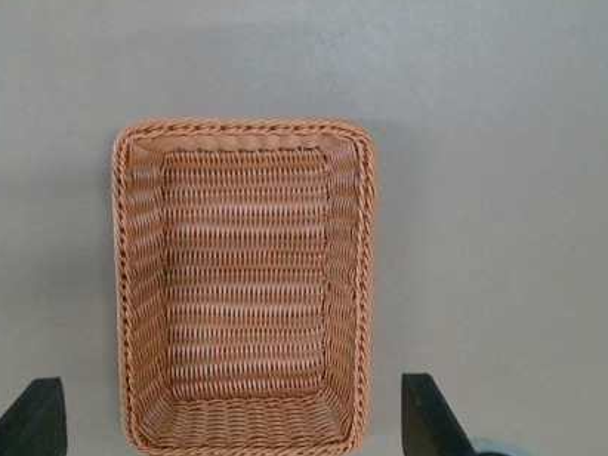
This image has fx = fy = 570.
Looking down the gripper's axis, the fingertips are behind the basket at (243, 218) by 42.8 centimetres.
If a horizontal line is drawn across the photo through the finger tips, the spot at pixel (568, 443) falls below it.
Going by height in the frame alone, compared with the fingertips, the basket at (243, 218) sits higher.
